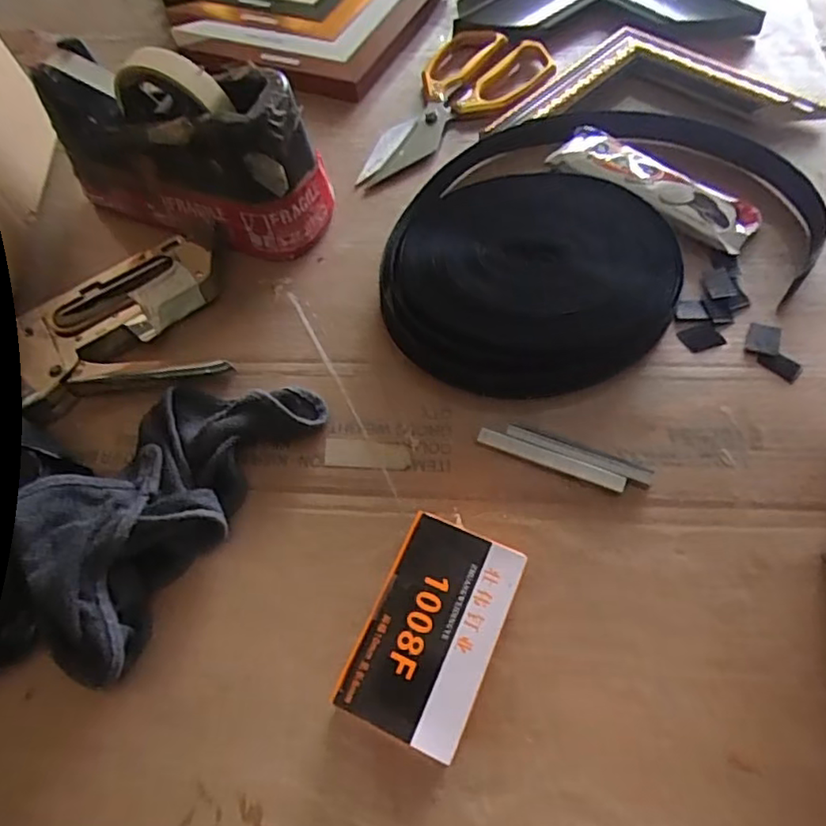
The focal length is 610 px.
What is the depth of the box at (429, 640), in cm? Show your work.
Edge pixels: (475, 534), (388, 735)
Physical size parallel to the image plane ≈ 11.2 cm
Size in the image = sqrt((475 - 388)^2 + (735 - 534)^2) = 219 px
Distance = focal length * physical size / size in the image = 610 * 11.2 / 219 = 31.2 cm
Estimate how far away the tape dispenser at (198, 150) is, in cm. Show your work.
Edge pixels: (51, 123), (327, 172)
Physical size parallel to the image plane ≈ 20.7 cm
Size in the image = sqrt((327 - 51)^2 + (172 - 123)^2) = 280 px
Distance = focal length * physical size / size in the image = 610 * 20.7 / 280 = 45.1 cm
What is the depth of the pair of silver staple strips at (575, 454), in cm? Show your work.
Edge pixels: (481, 428), (649, 486)
Physical size parallel to the image plane ≈ 10.6 cm
Size in the image = sqrt((649 - 481)^2 + (486 - 428)^2) = 178 px
Distance = focal length * physical size / size in the image = 610 * 10.6 / 178 = 36.3 cm
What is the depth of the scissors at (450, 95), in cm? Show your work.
Edge pixels: (355, 185), (555, 63)
Physical size parallel to the image plane ≈ 20.9 cm
Size in the image = sqrt((555 - 355)^2 + (185 - 63)^2) = 234 px
Distance = focal length * physical size / size in the image = 610 * 20.9 / 234 = 54.5 cm
